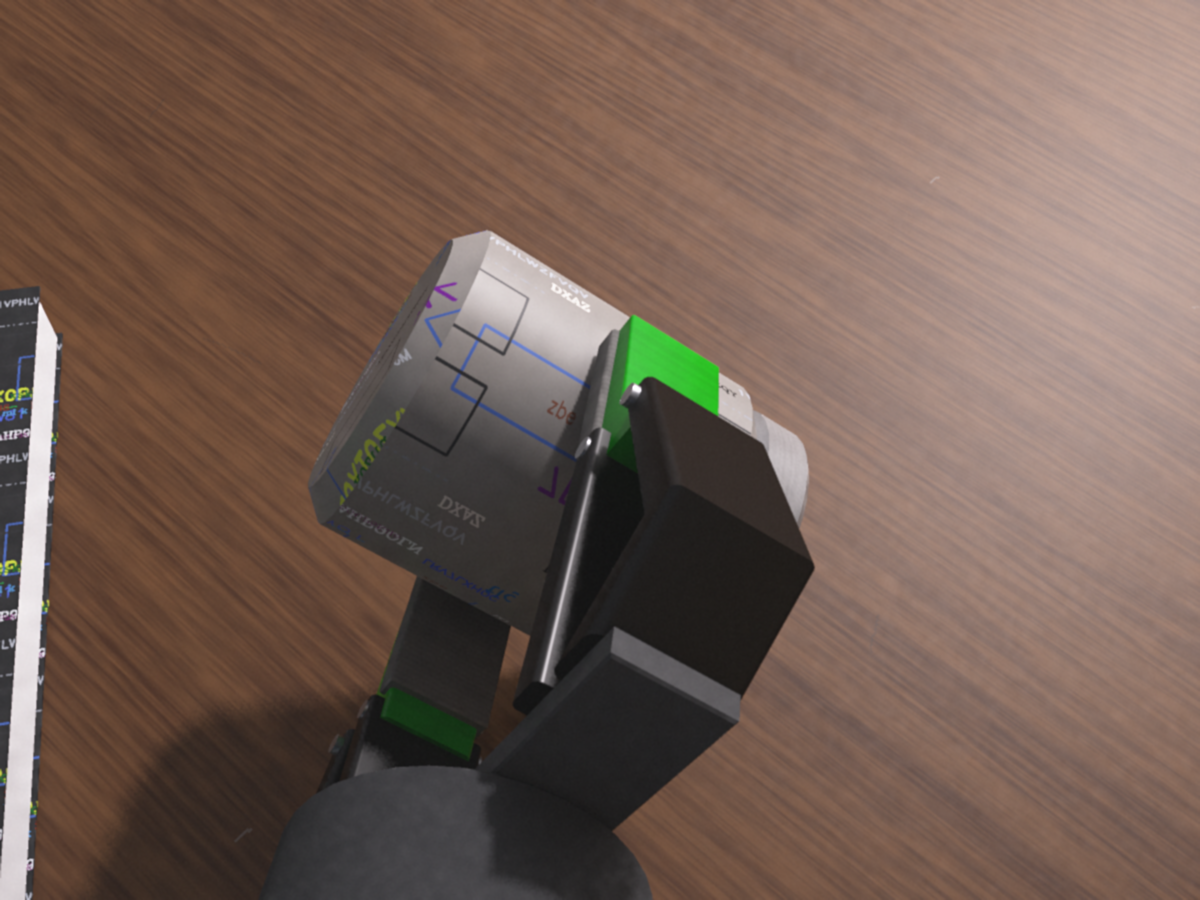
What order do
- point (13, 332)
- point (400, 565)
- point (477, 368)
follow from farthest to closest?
point (13, 332)
point (400, 565)
point (477, 368)

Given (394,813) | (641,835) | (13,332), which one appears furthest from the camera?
(13,332)

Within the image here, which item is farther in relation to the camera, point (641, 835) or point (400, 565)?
point (641, 835)

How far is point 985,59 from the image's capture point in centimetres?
52.0

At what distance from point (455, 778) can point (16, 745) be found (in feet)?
0.616

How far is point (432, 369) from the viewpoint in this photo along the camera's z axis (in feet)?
0.863

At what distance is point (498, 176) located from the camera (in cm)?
47.5

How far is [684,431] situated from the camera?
21.4cm

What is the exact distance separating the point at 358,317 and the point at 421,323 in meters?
0.174

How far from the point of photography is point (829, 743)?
0.355m

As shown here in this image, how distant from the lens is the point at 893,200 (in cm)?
47.3

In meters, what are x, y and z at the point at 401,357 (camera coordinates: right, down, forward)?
(-0.040, -0.019, 0.267)

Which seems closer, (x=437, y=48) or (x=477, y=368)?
(x=477, y=368)

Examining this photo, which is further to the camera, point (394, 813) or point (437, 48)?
point (437, 48)

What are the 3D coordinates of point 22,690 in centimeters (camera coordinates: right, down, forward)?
(-15.2, 6.3, 34.5)

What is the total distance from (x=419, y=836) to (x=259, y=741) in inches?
6.88

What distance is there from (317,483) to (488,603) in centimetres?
4.6

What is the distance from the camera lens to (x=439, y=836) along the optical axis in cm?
19.0

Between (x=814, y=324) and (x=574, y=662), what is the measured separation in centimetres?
26.8

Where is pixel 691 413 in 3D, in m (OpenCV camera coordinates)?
(0.016, -0.006, 0.226)

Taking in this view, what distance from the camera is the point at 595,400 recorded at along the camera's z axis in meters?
0.257

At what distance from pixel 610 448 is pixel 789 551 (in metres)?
0.051

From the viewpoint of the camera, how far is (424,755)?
28.6 centimetres
